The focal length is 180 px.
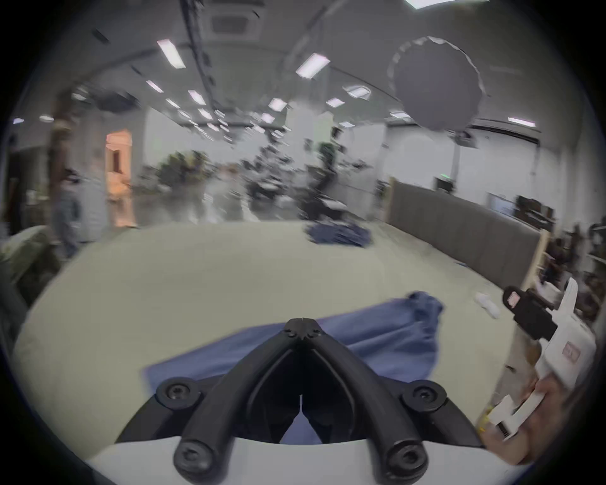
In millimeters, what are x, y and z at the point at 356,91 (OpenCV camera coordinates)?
(2427, -6854, 5949)

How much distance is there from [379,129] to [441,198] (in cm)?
233.0

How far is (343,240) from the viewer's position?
2.714 feet

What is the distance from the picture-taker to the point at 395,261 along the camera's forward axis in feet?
2.33

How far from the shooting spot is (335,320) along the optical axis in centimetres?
33.8

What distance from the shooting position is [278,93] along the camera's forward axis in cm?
561.7

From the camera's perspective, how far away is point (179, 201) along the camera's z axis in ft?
11.47

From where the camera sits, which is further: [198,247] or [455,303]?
[198,247]

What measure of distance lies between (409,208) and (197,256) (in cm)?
130.4

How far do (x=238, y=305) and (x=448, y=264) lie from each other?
99.0 centimetres

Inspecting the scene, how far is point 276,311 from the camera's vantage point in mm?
390

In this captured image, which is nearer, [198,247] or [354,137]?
[198,247]

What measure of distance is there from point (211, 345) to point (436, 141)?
29.513 feet

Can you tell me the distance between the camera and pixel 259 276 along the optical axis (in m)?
0.52

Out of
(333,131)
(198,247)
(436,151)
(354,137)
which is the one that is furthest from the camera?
(436,151)

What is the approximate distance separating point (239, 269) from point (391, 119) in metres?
9.81

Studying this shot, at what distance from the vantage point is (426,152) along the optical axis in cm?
601.7

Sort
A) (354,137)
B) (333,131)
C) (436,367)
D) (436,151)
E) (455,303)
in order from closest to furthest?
(436,367)
(455,303)
(333,131)
(354,137)
(436,151)

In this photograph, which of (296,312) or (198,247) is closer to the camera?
(296,312)

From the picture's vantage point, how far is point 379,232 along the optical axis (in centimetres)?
109.3

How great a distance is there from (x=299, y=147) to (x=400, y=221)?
557.3cm

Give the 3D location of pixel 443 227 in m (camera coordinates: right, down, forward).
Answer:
(0.871, -0.098, 0.891)

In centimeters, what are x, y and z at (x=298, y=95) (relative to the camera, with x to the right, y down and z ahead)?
(-17.3, -521.3, 493.2)
